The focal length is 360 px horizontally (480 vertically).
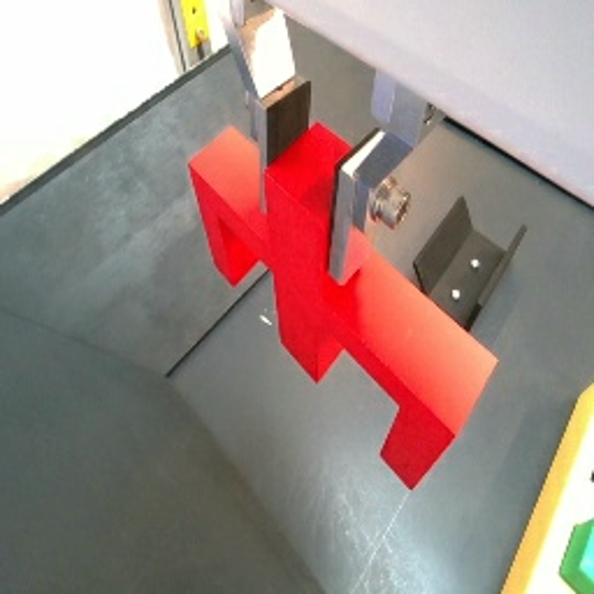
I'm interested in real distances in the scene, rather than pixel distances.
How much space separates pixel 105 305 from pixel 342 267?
1.079 ft

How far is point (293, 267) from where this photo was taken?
165mm

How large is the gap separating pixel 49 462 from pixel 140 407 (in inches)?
3.97

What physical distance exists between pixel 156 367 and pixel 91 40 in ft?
1.708

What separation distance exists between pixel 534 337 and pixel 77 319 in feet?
1.685

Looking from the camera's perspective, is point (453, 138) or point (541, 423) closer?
point (541, 423)

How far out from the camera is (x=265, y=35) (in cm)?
12.4

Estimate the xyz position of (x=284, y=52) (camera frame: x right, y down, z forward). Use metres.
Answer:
(-0.002, -0.067, 0.131)

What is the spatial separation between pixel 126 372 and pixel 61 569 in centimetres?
17.9

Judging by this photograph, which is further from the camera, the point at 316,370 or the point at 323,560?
the point at 323,560

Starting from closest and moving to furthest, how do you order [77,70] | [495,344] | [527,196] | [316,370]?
[316,370] < [495,344] < [527,196] < [77,70]

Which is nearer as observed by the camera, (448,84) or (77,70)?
(448,84)

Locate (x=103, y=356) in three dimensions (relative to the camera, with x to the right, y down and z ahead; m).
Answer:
(-0.191, 0.043, 0.369)

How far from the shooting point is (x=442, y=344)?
0.484 feet

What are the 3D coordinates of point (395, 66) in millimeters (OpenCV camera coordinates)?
(21, -35, 72)

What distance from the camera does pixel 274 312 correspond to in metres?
0.453

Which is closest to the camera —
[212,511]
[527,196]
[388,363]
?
[388,363]

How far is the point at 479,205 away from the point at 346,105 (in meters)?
0.222

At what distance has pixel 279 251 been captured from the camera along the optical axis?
16.8cm

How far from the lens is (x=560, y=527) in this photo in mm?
290

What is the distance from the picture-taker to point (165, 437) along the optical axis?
339 mm

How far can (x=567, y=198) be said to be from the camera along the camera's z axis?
525 millimetres

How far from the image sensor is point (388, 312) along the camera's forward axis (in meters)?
0.156
